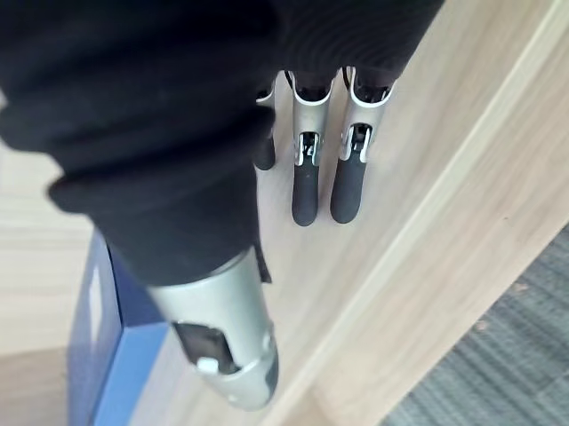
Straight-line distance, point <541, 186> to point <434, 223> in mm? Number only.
77

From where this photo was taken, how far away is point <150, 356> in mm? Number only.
237

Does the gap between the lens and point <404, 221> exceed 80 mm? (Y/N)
Y

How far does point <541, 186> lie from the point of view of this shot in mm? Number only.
136

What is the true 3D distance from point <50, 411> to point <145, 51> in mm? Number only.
559

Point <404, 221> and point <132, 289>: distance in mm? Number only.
251

